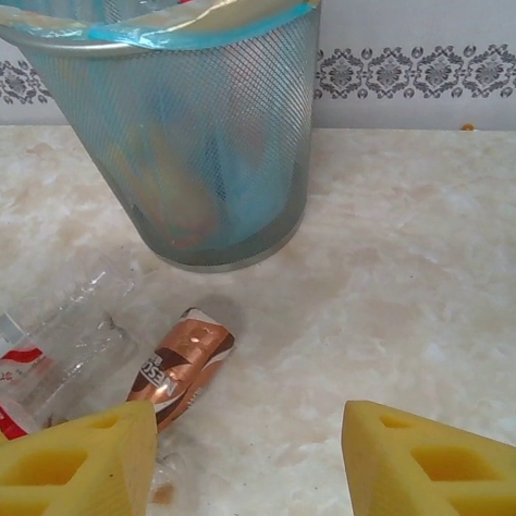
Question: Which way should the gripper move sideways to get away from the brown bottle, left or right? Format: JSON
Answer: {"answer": "right"}

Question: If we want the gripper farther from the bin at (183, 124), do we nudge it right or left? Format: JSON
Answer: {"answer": "right"}

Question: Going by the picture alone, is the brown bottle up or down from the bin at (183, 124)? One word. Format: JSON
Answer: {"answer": "down"}

